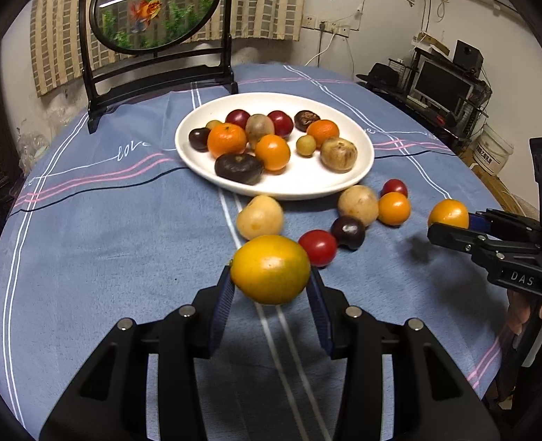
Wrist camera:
**Find the depth of the spot at pixel (206, 211).**
7.8in, roughly.

**If I'm looking through this camera, how far away is the spot at pixel (137, 110)?**
The depth is 13.2in.

**What's the camera's distance to the spot at pixel (451, 209)?**
About 5.1in from the camera.

**what is distance between the spot at pixel (396, 245) and the spot at pixel (397, 73)**
Close to 53.1in.

**From where the camera stands, is the spot at pixel (397, 73) or the spot at pixel (375, 300) closer?**
Going with the spot at pixel (375, 300).

**How far is the spot at pixel (396, 245) from me, looking through this camera?**
Maybe 7.5in.

**what depth is the spot at pixel (238, 221) at**
6.7in or so.

**how far away is the spot at pixel (451, 209) from the spot at pixel (238, 221)**
7.1in or so.

